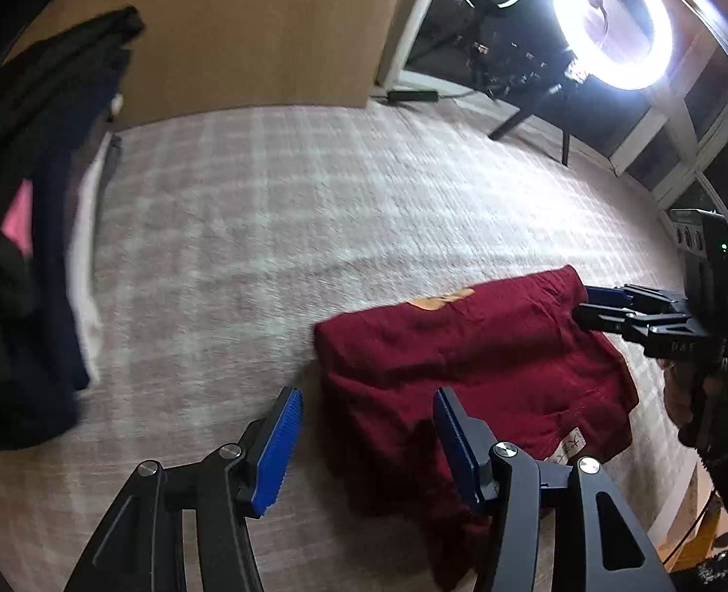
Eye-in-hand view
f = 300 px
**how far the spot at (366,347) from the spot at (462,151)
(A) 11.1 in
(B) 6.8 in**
(A) 11.1 in

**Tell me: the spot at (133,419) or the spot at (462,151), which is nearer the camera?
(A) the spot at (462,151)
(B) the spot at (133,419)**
(B) the spot at (133,419)

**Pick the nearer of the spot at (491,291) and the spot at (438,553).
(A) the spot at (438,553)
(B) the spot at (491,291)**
(A) the spot at (438,553)

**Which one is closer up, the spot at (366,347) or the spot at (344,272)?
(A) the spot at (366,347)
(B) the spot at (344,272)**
(A) the spot at (366,347)

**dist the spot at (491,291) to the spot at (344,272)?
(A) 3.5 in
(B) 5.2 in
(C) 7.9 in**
(A) 3.5 in

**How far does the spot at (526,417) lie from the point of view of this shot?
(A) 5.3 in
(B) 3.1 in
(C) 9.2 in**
(A) 5.3 in

